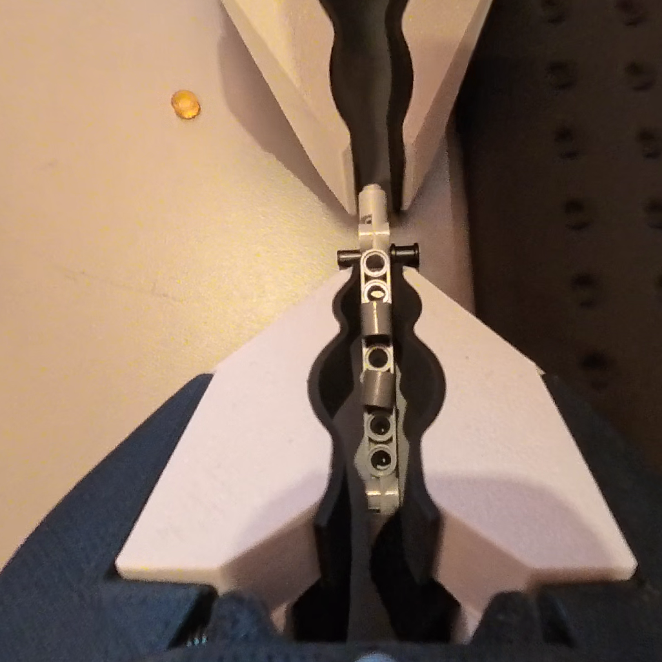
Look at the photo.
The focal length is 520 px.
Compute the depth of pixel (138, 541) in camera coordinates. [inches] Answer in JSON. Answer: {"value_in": 2.7}
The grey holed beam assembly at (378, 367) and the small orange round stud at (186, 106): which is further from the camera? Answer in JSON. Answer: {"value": "small orange round stud"}
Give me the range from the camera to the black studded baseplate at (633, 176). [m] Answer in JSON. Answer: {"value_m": 0.138}
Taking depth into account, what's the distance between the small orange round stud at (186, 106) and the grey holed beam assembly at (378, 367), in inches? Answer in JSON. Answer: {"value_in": 4.0}
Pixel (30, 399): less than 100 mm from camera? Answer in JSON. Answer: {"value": false}
